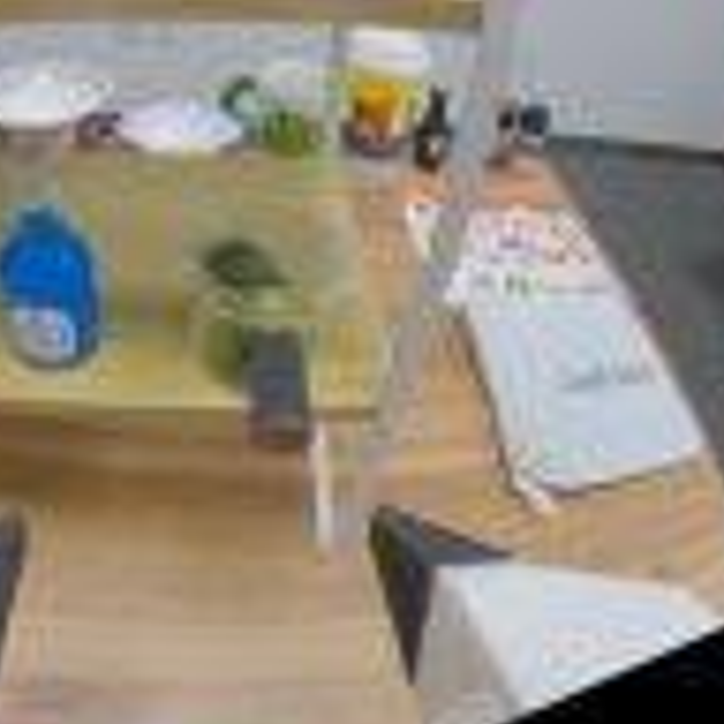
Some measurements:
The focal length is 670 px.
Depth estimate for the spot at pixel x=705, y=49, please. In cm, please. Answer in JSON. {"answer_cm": 222.6}
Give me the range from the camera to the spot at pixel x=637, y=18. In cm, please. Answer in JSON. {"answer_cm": 207.7}
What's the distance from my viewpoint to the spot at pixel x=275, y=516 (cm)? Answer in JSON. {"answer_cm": 41.3}
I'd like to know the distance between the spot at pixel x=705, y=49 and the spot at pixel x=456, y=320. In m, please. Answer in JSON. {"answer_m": 2.452}
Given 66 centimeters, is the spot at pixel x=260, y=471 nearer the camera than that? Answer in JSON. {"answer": true}
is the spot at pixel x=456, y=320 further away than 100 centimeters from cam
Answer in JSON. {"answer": false}
